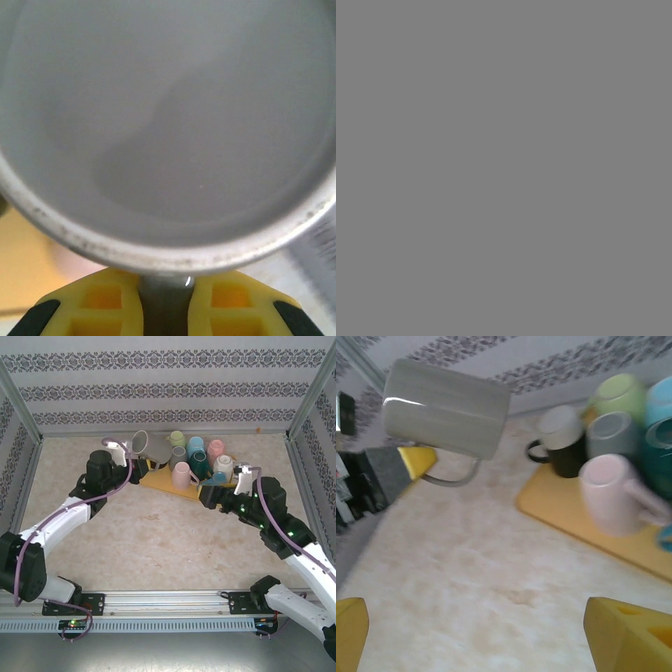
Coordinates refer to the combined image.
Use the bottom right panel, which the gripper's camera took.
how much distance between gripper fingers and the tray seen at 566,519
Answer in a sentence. The tray seen at 566,519 is 390mm away.
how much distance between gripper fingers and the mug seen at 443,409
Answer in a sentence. The mug seen at 443,409 is 205mm away.
